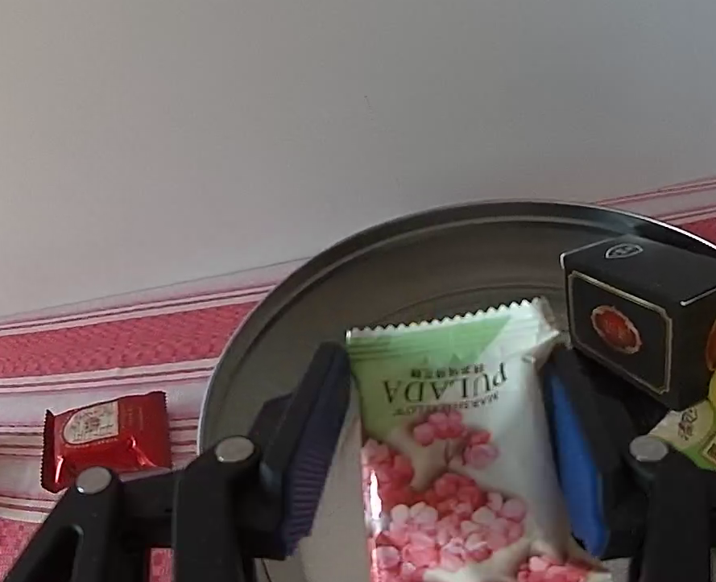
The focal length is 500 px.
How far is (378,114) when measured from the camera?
1.040 ft

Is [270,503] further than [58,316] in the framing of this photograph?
No

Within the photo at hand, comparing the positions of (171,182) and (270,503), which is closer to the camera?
(270,503)

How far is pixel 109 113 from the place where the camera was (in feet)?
0.961

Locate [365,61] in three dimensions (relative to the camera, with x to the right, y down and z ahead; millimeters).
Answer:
(1, -145, 294)

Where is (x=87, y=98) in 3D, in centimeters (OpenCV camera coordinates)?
(-19.0, -12.1, 28.4)

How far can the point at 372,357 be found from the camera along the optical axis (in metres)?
0.117

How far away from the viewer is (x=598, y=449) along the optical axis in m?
0.074

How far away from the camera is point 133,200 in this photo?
335mm

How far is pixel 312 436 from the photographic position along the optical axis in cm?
9.3

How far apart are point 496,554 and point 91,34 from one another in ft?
1.113

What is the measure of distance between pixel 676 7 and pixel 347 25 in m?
0.262

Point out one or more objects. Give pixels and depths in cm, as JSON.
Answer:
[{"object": "candy packet", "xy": [467, 478], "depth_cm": 10.0}, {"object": "metal tray", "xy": [374, 261], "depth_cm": 27.2}]

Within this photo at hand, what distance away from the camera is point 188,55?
27.7 centimetres

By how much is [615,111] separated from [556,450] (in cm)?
33.8

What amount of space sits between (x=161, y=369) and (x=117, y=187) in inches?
5.27

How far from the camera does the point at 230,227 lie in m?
0.357
